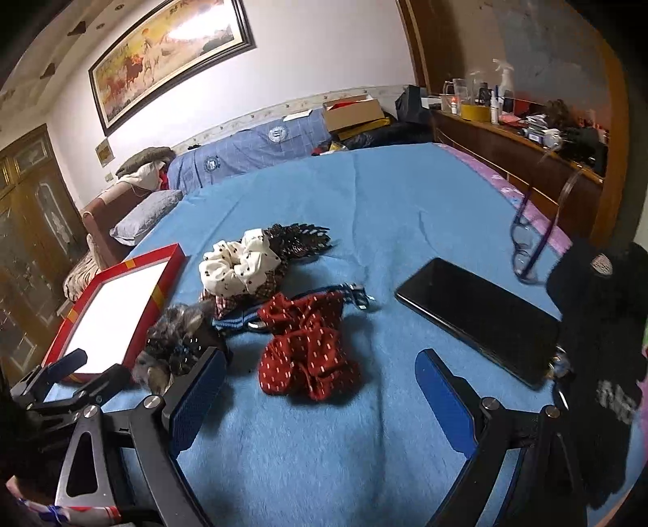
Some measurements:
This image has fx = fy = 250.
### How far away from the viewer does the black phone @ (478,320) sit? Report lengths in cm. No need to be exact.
In camera coordinates, the black phone @ (478,320) has a depth of 19 cm.

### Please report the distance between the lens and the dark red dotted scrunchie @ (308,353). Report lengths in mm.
In camera coordinates, the dark red dotted scrunchie @ (308,353) has a depth of 172 mm.

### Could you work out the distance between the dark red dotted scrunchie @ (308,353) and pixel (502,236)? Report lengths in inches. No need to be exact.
Going straight from the dark red dotted scrunchie @ (308,353) to pixel (502,236) covers 12 in.

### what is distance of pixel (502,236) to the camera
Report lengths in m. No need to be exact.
From the lens, pixel (502,236) is about 0.28 m away.

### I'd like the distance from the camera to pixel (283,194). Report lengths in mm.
From the lens, pixel (283,194) is about 539 mm away.

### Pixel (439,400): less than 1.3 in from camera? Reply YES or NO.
NO

